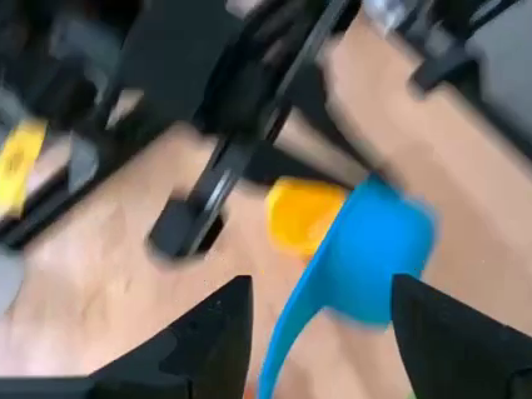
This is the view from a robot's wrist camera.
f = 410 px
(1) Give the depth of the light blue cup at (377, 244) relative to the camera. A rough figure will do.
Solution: 0.18 m
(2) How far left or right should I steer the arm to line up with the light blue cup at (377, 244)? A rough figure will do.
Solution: 0.03 m to the right
